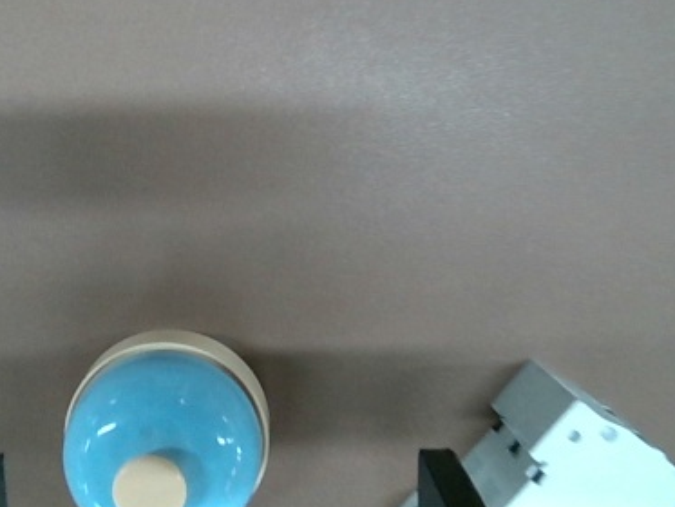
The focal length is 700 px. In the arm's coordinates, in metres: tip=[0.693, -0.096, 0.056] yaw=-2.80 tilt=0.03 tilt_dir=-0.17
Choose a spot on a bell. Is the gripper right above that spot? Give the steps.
Bell: pixel (167, 439)
Spot straight below the gripper: (220, 411)
Gap right in the picture ≈ -0.015 m
Gap up in the picture ≈ -0.005 m
Picture right, in the arm's axes = (cos(yaw), sin(yaw)) = (cos(-2.80), sin(-2.80)) = (-0.942, -0.335)
Picture up, in the arm's axes = (-sin(yaw), cos(yaw)) = (0.335, -0.942)
Move = gap right × picture right + gap up × picture up = -0.015 × (-0.942, -0.335) + (-0.005) × (0.335, -0.942) = (0.012, 0.010) m
Target = tip + move = (0.693, -0.096) + (0.012, 0.010) = (0.705, -0.086) m
Distance to move = √(0.012² + 0.010²) = 0.016 m
Lined up (within 0.02 m)? 0.016 < 0.02, so yes
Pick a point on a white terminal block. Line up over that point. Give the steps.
White terminal block: pixel (561, 487)
Spot straight below the gripper: (220, 411)
Gap right in the picture ≈ 0.094 m
Gap up in the picture ≈ -0.021 m
Picture right, in the arm's axes = (cos(yaw), sin(yaw)) = (cos(-2.80), sin(-2.80)) = (-0.942, -0.335)
Picture up, in the arm's axes = (-sin(yaw), cos(yaw)) = (0.335, -0.942)
Move = gap right × picture right + gap up × picture up = 0.094 × (-0.942, -0.335) + (-0.021) × (0.335, -0.942) = (-0.096, -0.012) m
Target = tip + move = (0.693, -0.096) + (-0.096, -0.012) = (0.597, -0.108) m
Distance to move = √((-0.096)² + (-0.012)²) = 0.097 m
Lined up to begin with (within 0.02 m)? 0.097 ≥ 0.02, so no
